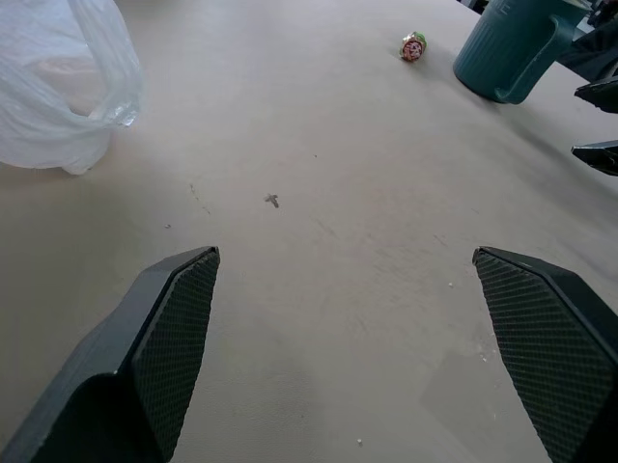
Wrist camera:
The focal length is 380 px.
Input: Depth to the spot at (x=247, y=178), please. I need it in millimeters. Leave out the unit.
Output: 183
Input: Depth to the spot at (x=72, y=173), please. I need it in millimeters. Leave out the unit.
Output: 150
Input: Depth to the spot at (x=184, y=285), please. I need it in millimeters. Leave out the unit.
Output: 79
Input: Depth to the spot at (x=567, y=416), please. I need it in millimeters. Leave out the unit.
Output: 66
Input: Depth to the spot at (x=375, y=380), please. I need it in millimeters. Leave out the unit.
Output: 135
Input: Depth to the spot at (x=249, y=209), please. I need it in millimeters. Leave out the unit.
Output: 171
